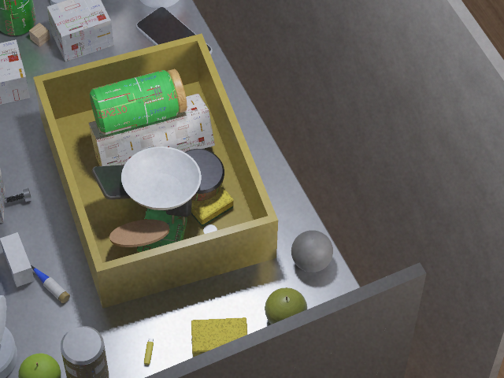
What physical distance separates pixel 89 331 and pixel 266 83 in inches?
51.85

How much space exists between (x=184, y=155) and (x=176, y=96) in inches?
3.92

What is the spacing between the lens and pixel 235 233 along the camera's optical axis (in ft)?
7.911

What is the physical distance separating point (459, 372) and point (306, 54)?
72.5 cm

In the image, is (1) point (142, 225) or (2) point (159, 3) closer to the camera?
(1) point (142, 225)

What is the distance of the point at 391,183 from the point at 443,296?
0.241 meters

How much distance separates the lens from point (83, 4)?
2.718 meters

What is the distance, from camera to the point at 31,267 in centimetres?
249.7

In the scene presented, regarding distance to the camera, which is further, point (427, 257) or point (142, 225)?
point (427, 257)

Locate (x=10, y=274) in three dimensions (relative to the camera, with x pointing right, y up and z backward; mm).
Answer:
(-398, -141, -2501)

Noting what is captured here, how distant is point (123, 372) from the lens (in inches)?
94.73

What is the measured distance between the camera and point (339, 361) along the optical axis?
2.315 m

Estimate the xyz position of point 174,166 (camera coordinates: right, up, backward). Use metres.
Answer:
(-0.129, 0.037, -2.522)

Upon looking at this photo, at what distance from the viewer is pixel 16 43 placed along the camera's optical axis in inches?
105.55

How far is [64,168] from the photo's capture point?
247.1 centimetres

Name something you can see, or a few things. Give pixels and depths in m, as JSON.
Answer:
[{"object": "block", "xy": [39, 35], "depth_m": 2.740}, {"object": "jar", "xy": [138, 101], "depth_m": 2.501}]

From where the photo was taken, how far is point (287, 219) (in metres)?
2.564

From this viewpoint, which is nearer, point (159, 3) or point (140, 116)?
point (140, 116)
